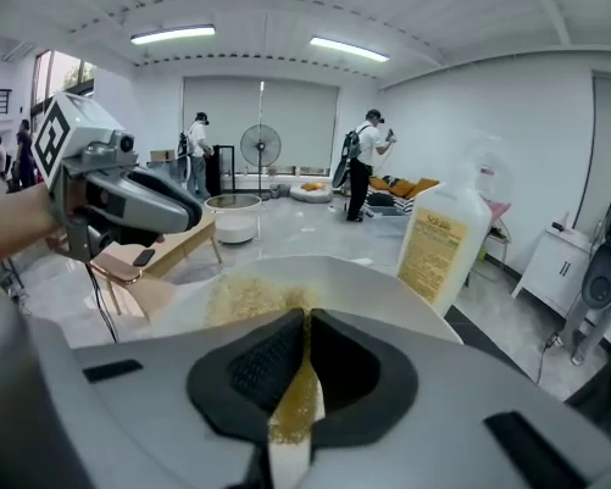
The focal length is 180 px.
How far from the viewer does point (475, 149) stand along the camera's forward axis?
6.000ft

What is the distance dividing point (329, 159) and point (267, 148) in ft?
5.260

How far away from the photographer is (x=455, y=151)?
2148 millimetres

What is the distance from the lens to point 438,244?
205 mm

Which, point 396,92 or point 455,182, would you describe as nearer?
point 455,182

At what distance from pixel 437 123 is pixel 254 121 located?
3.591m

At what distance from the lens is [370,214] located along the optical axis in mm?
2564

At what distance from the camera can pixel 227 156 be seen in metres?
3.388

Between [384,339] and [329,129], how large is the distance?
4674 millimetres

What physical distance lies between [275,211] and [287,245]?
1198 millimetres

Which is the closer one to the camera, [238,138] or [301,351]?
[301,351]

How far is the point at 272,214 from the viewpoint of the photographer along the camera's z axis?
303.1 cm

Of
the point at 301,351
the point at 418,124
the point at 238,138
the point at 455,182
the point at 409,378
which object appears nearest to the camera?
the point at 409,378

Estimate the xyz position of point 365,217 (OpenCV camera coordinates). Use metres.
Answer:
(1.017, -0.447, 3.008)

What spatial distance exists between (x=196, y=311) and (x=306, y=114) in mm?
4481

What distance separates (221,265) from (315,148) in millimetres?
3528

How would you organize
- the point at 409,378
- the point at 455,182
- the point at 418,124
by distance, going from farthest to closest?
the point at 418,124
the point at 455,182
the point at 409,378

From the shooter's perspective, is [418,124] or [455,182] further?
[418,124]

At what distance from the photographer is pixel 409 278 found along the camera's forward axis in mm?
254

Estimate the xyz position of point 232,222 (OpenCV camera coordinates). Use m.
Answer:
(-0.861, -0.247, 2.070)

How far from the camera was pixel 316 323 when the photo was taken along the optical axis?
0.348ft

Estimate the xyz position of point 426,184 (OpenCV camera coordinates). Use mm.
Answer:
(2171, -1029, 2815)

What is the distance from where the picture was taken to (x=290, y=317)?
10.6 centimetres
